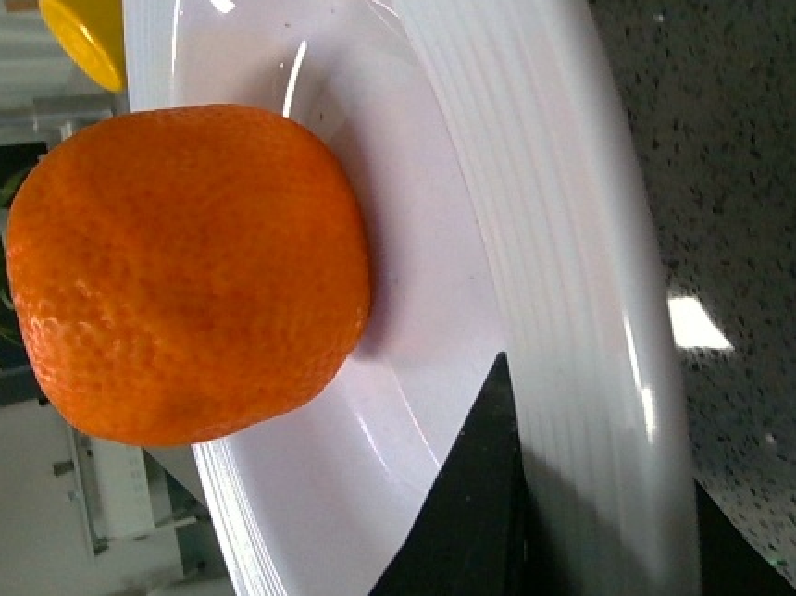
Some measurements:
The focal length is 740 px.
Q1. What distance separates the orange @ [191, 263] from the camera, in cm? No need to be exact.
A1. I'd say 12 cm.

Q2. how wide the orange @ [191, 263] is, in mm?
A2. I'd say 63 mm.

